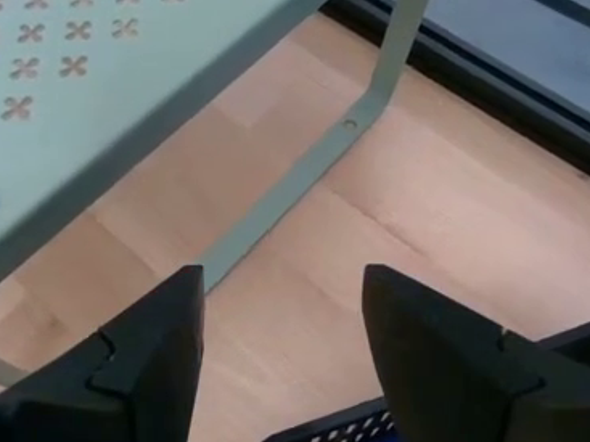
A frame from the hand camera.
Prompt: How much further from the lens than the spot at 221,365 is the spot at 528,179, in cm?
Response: 5.8 cm

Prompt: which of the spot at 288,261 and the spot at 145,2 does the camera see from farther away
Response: the spot at 288,261

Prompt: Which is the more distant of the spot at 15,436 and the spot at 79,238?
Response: the spot at 79,238

